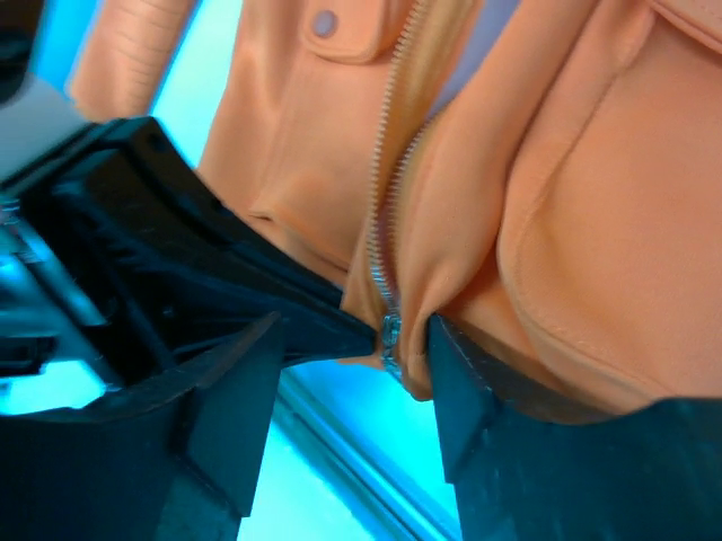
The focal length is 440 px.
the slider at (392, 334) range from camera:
17.7 cm.
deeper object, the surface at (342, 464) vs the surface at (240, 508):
The surface at (342, 464).
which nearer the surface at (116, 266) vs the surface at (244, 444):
The surface at (244, 444).
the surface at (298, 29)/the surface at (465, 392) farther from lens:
The surface at (298, 29).
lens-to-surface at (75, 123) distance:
15.2 cm.
